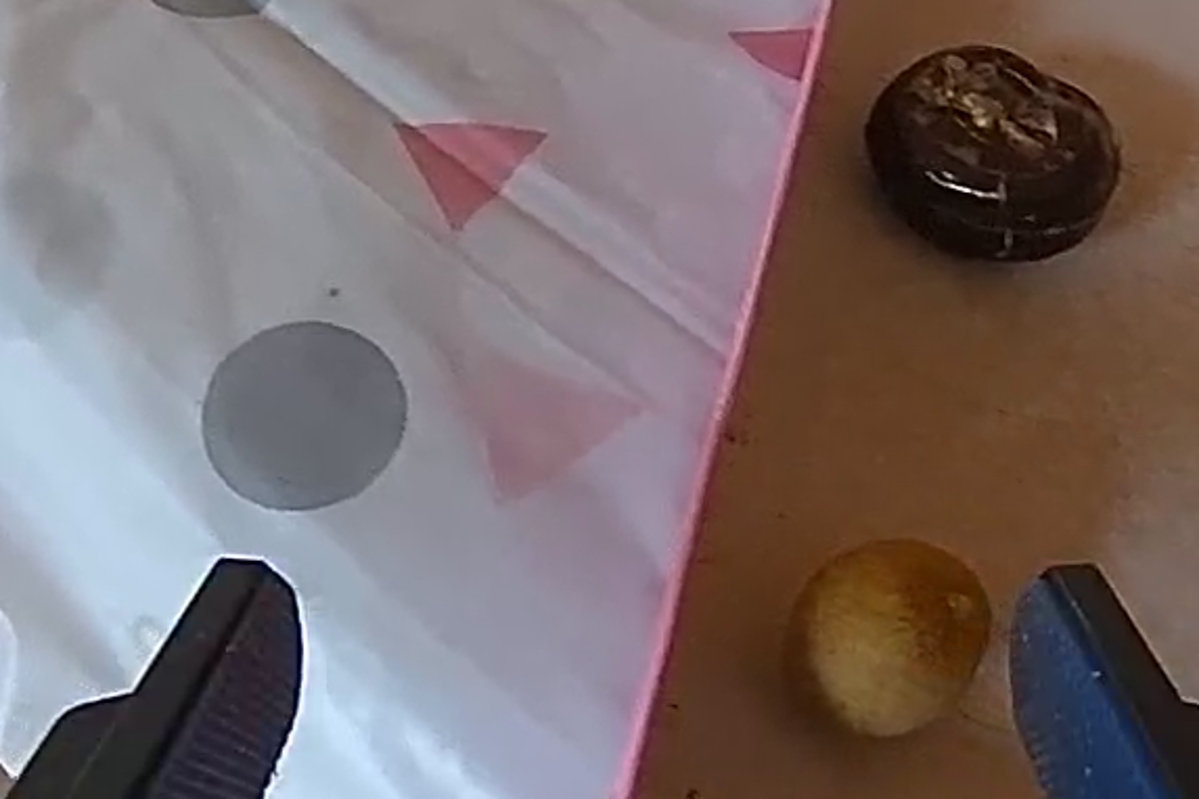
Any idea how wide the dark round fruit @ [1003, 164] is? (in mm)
44 millimetres
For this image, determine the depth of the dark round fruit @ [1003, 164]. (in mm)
212 millimetres
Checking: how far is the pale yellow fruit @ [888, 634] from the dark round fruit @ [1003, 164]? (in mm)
90 millimetres
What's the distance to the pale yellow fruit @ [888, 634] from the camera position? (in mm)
153 millimetres
